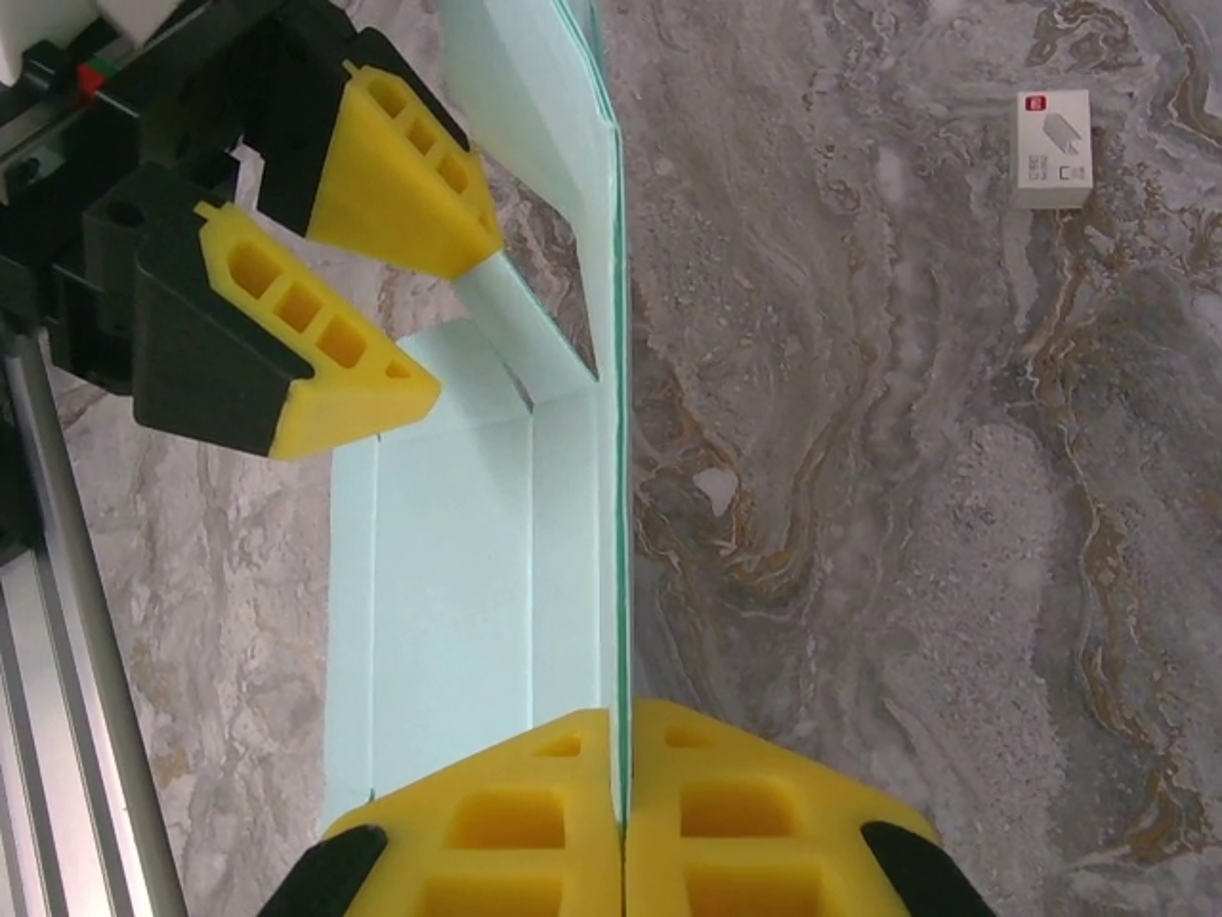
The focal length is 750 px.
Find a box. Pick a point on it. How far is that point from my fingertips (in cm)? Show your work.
Where the fingertips would meet: pixel (621, 741), depth ≈ 9.3 cm
Box: pixel (1051, 142), depth ≈ 33.5 cm
Ahead = object depth - fingertip depth = 33.5 - 9.3 = 24.2 cm
Right of the fingertips ≈ 19.7 cm
Down from the fingertips ≈ -17.9 cm
Distance = sqrt(ahead^2 + right^2 + down^2) = sqrt(24.2^2 + 19.7^2 + (-17.9)^2) = 36.0 cm
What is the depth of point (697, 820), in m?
0.072
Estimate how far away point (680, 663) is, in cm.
31.0
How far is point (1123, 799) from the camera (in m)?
0.262
